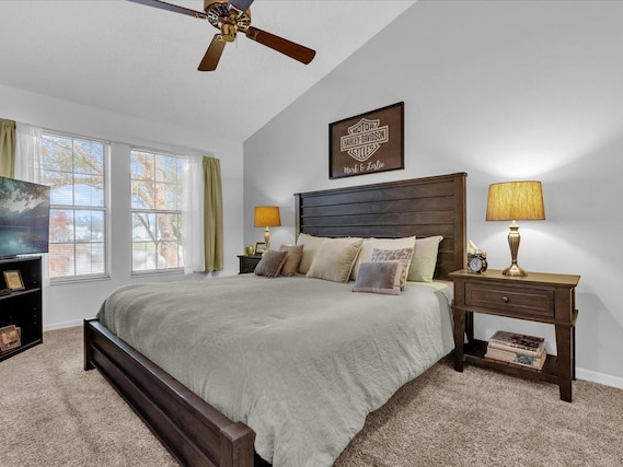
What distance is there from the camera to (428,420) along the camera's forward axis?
71.2 inches

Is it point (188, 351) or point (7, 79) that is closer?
point (188, 351)

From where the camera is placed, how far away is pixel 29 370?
2.63 m

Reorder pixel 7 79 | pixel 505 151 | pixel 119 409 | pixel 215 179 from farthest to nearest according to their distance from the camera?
1. pixel 215 179
2. pixel 7 79
3. pixel 505 151
4. pixel 119 409

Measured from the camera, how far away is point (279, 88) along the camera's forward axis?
411 centimetres

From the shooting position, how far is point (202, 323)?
1.63 meters

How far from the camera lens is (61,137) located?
12.4ft

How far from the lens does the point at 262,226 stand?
4587 mm

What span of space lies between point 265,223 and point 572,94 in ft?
10.9

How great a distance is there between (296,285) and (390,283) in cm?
74

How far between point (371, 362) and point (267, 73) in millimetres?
3401

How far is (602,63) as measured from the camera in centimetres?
220

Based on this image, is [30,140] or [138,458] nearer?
[138,458]

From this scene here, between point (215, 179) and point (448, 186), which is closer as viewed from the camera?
point (448, 186)

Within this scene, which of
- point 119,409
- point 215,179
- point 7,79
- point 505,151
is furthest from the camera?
point 215,179

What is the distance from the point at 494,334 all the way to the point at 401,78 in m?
2.50

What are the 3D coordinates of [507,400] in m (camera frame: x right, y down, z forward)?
(1.21, 1.03, 2.01)

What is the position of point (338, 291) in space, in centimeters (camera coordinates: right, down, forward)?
(20, 42, 240)

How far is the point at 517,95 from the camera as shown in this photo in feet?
8.43

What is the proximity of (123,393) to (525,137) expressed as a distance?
332 cm

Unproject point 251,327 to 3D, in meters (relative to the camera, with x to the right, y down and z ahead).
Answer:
(-0.27, 0.42, 1.50)

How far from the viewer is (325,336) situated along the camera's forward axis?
1.46 m

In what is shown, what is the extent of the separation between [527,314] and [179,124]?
4444mm
